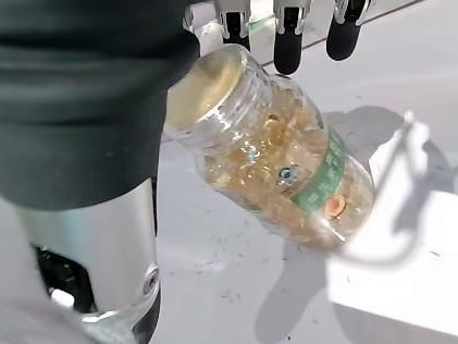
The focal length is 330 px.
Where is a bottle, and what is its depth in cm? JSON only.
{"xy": [268, 152], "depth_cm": 12.2}
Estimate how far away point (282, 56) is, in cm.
14.3
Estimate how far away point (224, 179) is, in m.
0.124
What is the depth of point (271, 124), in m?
0.120
